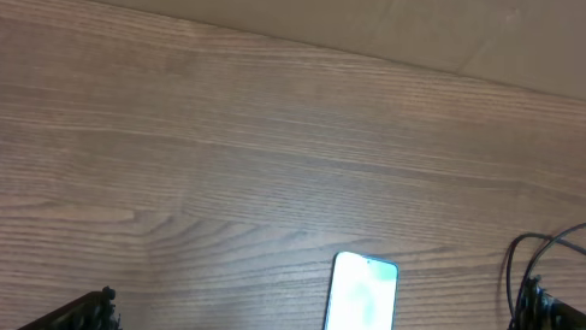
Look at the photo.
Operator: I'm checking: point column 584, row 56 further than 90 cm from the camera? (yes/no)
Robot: no
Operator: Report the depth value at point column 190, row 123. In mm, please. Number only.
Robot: 465
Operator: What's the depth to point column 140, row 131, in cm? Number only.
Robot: 45.0
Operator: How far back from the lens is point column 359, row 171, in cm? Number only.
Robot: 48.5
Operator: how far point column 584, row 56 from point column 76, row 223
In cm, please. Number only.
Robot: 65.5
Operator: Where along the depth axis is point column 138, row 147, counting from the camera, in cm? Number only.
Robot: 44.3
